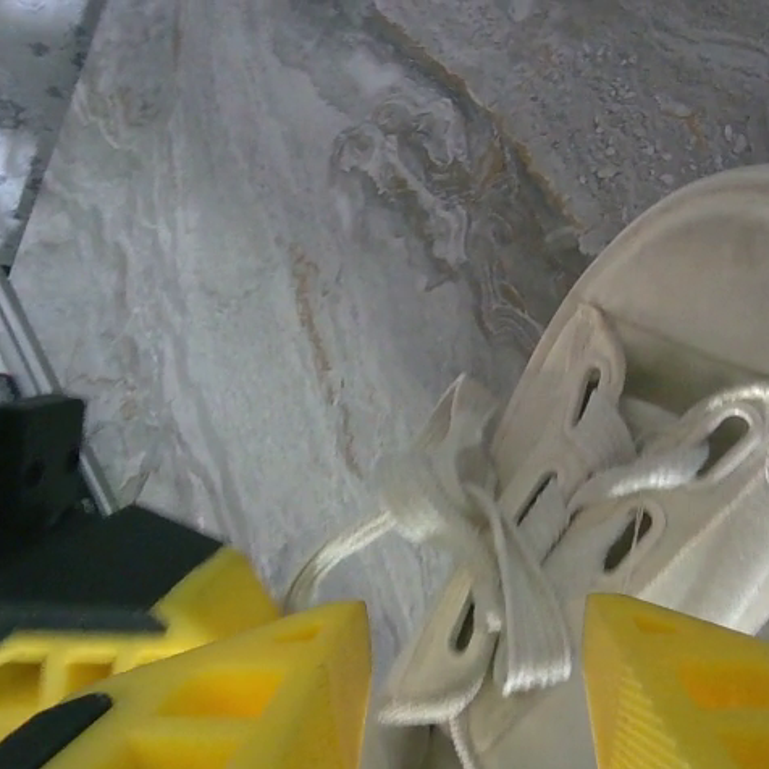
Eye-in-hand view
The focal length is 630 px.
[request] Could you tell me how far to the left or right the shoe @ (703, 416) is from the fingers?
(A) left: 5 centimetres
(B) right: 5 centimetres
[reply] B
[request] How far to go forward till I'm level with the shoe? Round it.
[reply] 6 centimetres.
